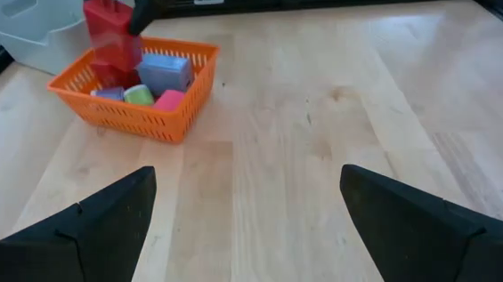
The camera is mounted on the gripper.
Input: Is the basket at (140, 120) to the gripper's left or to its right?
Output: left
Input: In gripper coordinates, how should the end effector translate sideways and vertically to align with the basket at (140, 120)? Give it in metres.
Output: left: 0.089, down: 0.036
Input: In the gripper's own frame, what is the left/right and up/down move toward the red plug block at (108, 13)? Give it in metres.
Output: left: 0.110, up: 0.061
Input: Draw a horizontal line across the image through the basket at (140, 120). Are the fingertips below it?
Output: yes
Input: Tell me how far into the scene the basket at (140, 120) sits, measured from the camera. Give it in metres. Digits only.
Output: 0.281
